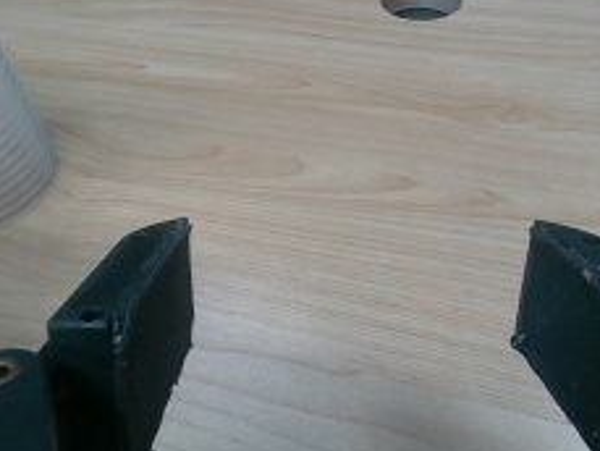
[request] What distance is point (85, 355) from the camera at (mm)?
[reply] about 69 mm
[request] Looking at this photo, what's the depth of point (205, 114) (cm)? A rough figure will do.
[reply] about 29 cm
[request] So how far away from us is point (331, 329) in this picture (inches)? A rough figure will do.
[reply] about 8 in
